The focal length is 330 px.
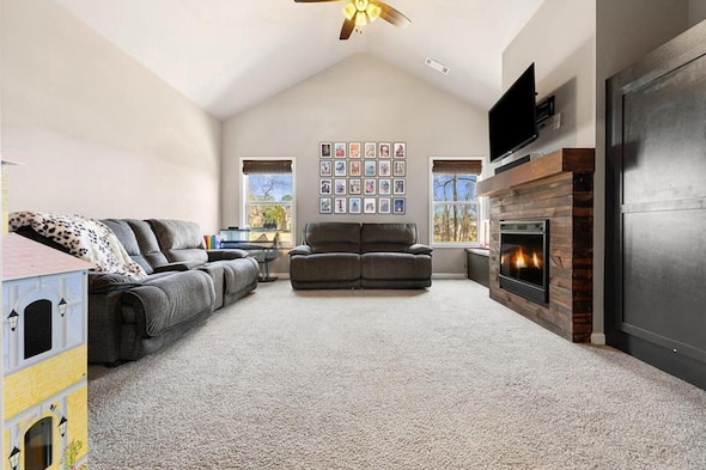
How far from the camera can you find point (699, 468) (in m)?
1.02

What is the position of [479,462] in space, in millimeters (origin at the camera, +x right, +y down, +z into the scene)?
(416, 745, 1083)

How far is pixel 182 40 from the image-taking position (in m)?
3.45

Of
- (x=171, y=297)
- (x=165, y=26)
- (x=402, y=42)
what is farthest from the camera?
(x=402, y=42)

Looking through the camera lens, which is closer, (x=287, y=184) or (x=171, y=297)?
(x=171, y=297)

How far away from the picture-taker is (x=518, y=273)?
3.11 m

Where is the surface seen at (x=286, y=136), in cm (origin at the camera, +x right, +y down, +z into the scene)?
(-107, -161, 548)

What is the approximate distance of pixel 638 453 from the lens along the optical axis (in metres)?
1.11

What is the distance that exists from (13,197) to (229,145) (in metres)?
3.45

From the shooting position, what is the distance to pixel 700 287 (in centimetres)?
161

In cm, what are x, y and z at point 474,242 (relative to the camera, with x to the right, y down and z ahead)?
(203, 12, 545)

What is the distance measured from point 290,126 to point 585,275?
4622mm

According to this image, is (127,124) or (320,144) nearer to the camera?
(127,124)

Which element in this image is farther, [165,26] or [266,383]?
[165,26]

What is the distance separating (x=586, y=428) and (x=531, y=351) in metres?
0.89

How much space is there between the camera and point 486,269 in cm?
458

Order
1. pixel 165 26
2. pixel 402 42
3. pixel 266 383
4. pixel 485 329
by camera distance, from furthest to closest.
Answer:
pixel 402 42 → pixel 165 26 → pixel 485 329 → pixel 266 383

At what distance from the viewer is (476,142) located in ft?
17.5

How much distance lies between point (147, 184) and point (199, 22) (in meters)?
1.75

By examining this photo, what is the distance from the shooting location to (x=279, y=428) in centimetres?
129

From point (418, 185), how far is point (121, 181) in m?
3.92

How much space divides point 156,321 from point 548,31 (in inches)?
146

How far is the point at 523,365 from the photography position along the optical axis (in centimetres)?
189
